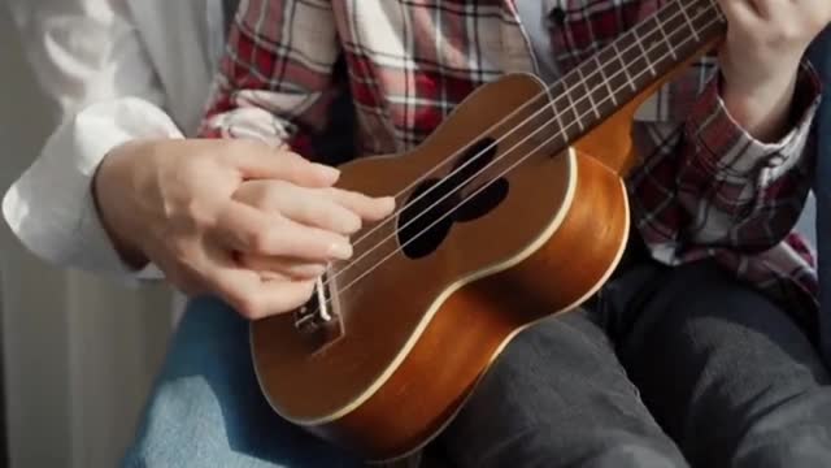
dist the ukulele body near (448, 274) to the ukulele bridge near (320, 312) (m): 0.08
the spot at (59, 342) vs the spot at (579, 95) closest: spot at (579, 95)
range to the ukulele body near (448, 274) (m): 1.39
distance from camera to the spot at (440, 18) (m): 1.48
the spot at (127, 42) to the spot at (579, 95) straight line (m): 0.32
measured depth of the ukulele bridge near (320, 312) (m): 1.43
